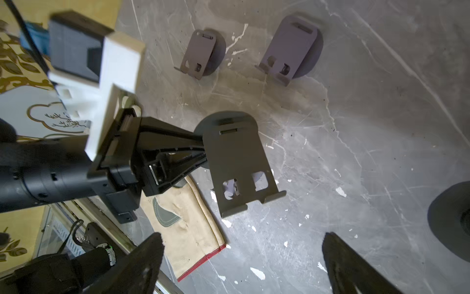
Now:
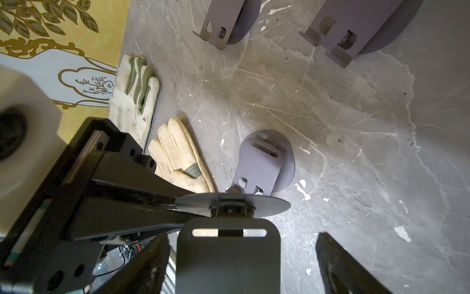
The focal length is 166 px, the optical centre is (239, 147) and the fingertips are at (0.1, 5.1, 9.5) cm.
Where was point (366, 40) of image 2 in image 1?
[296, 68]
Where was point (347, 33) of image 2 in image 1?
[284, 65]
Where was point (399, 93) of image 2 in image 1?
[321, 99]
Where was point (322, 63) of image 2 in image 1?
[272, 85]
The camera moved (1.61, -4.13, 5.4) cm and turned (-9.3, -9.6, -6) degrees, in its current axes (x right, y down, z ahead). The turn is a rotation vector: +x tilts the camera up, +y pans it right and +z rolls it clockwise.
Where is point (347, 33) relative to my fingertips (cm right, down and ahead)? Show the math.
Match in image 1: (284, 65)
Lens distortion: small, but non-square pixels can throw off triangulation
Estimated depth ~ 16.4 cm
Right of the camera ~ 10.6 cm
Down from the camera ~ -10.6 cm
Offset = (right, down, depth) - fingertips = (10.6, -10.6, 16.4) - (0.1, 5.1, 9.5) = (10.5, -15.7, 6.9) cm
Between the fingers? no
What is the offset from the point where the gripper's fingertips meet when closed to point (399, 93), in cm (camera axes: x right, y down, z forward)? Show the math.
Match in image 1: (321, 99)
Lens distortion: small, but non-square pixels can throw off triangulation
Estimated depth ~ 16.2 cm
Right of the camera ~ 15.6 cm
Down from the camera ~ -5.0 cm
Offset = (right, down, depth) - fingertips = (15.6, -5.0, 16.2) - (0.1, 5.1, 9.5) = (15.5, -10.1, 6.7) cm
Between the fingers? no
